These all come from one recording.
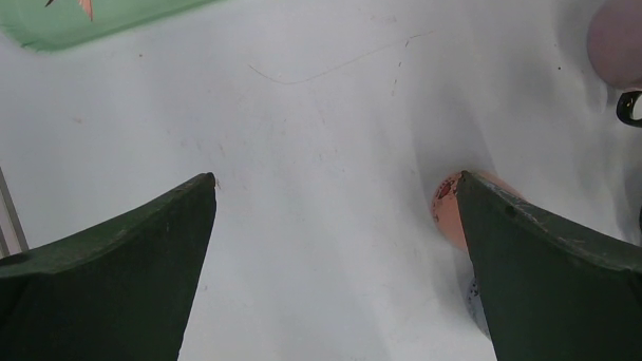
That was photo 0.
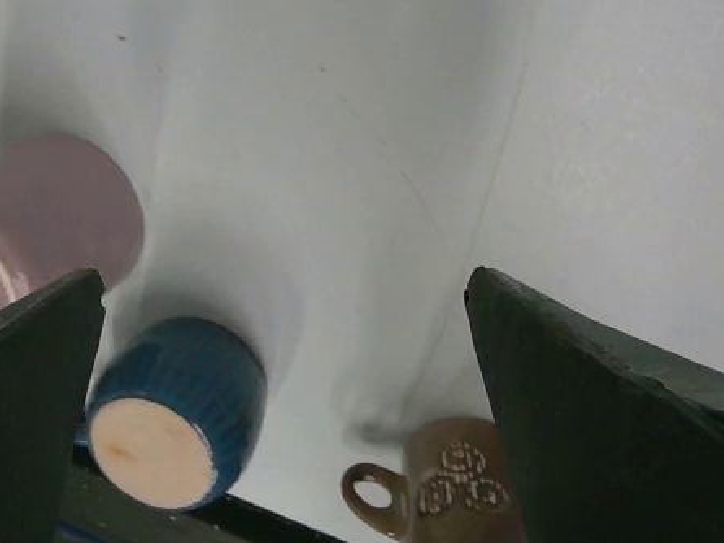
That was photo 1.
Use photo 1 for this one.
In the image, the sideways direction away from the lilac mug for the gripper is right.
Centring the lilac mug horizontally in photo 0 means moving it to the left.
